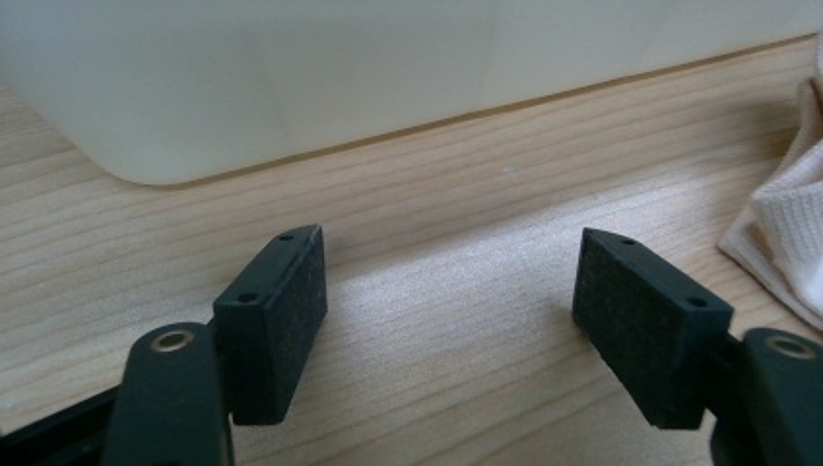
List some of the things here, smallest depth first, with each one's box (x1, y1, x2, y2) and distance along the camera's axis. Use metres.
1. white plastic container: [0, 0, 823, 184], 0.091 m
2. white cloth: [718, 35, 823, 330], 0.103 m

